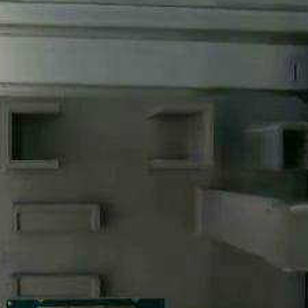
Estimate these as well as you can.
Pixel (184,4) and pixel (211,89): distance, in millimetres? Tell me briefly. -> 60 mm or so.
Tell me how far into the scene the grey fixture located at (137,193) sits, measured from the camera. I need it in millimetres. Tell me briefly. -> Roughly 365 mm.
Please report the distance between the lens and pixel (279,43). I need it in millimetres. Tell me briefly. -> Roughly 396 mm.
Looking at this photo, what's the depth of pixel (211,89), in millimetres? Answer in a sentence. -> It's roughly 386 mm from the lens.
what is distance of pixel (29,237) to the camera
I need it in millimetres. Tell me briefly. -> Roughly 348 mm from the viewpoint.
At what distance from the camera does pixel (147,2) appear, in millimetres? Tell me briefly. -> 377 mm, roughly.
